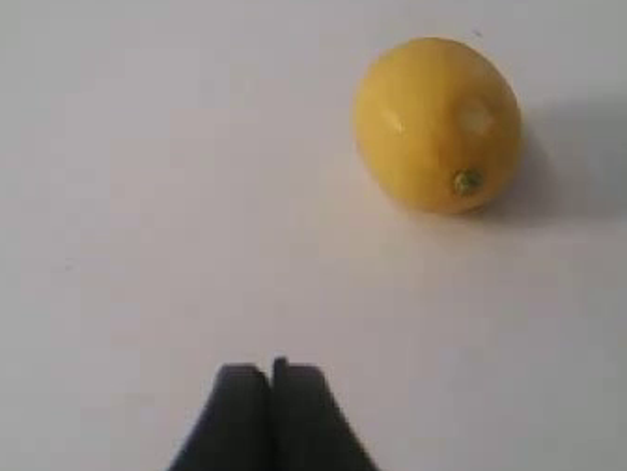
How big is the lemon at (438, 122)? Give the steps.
Actual span ≈ 5.9 cm
Edge pixels: (438, 38), (438, 215)
Span in the image = 215 - 38 = 177 px
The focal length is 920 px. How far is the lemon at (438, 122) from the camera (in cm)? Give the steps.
Distance = focal length · actual span / span in the image = 920 · 5.9 / 177 = 30.7 cm
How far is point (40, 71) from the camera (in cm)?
41.9
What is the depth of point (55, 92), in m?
0.404
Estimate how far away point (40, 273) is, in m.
0.320
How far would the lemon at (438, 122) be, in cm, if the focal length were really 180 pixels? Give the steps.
Distance = focal length · actual span / span in the image = 180 · 5.9 / 177 = 6.0 cm
